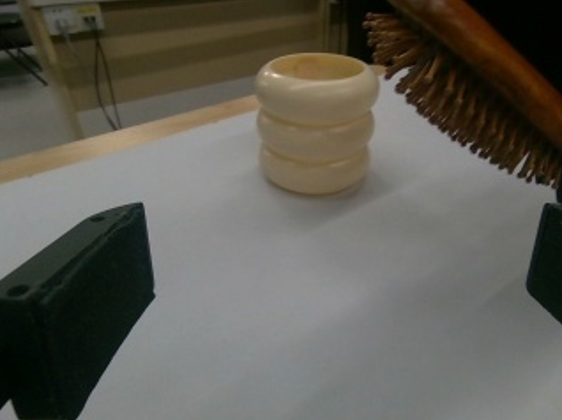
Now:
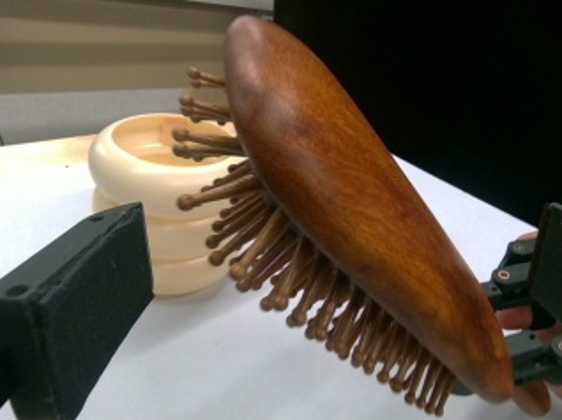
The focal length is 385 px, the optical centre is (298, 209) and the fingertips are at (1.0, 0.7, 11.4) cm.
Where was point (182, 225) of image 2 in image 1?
[330, 129]
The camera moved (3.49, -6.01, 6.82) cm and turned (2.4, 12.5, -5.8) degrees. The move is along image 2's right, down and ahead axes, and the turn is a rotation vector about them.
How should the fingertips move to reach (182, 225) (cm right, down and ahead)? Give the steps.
Same point in image 1: (330, 129)
Lens distortion: small
Without the rotation = (330, 129) rotated by (-2.4, -12.5, 5.8) degrees = (253, 145)
Parallax in y = 145 − 225 = -80 px
Pixels from centre = 145 − 209 = -64 px
Depth = (focal length × move down − pixels from centre × move ahead) ÷ parallax = (385 × (-6.01) − (-64) × 6.82) ÷ (-80) = (-2313.85 − (-436.48)) ÷ (-80) = -1877.37 ÷ (-80) = 23.5 cm
Right of the camera = (x − centre x) × depth ÷ focal length = (182 − 298) × 23.5 ÷ 385 = -7.1 cm
Down from the camera = (y − centre y) × depth ÷ focal length = (225 − 209) × 23.5 ÷ 385 = 1.0 cm
From the fingertips = (right, down, depth) − fingertips = (-7.1, 1.0, 23.5) − (1.0, 0.7, 11.4) = (-8.1, 0.3, 12.1) cm
Between the fingers? no
